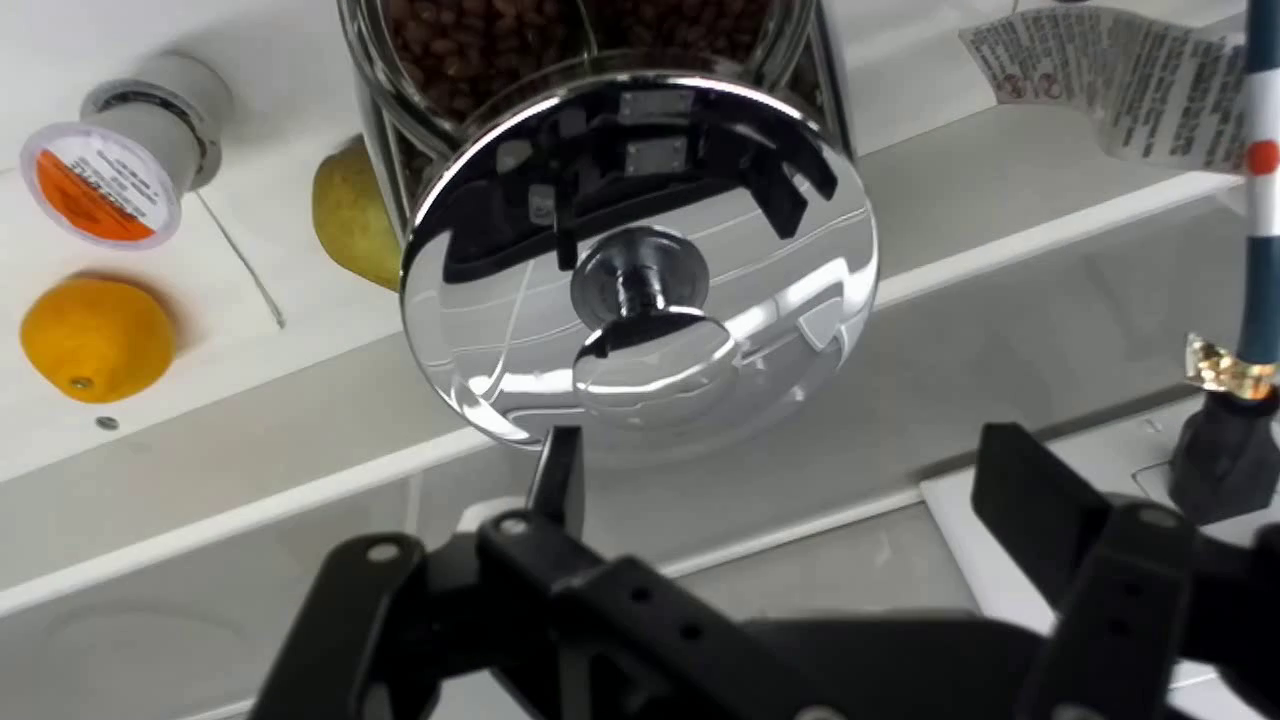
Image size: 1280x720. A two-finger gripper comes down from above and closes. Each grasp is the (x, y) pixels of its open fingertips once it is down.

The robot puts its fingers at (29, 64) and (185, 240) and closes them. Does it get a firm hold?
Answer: Yes

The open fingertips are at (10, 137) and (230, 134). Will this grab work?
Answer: Yes

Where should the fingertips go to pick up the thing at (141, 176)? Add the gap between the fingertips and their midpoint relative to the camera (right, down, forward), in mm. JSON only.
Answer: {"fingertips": [[25, 88], [221, 213]], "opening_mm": 73, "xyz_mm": [-202, -83, 289]}

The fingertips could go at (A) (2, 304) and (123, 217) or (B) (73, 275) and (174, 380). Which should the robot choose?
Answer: B

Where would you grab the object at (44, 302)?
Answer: [[28, 284], [161, 384]]

